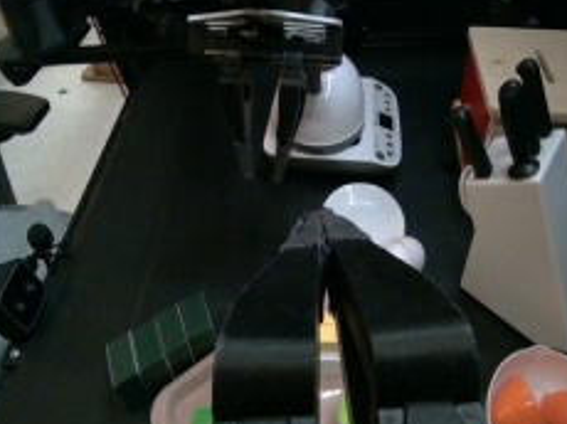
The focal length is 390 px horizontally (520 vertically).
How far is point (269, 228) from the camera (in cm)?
46.9
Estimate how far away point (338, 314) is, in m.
0.12
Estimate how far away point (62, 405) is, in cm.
35.4
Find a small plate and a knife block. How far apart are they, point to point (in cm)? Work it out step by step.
Small plate: at (373, 210), depth ~ 46.1 cm
Knife block: at (531, 260), depth ~ 32.8 cm
Offset across the image ~ 11.4 cm
Depth offset = 46.1 - 32.8 = 13.3 cm
Straight-line distance = sqrt(offset across the image**2 + depth offset**2) = sqrt(11.4**2 + 13.3**2) = 17.5 cm
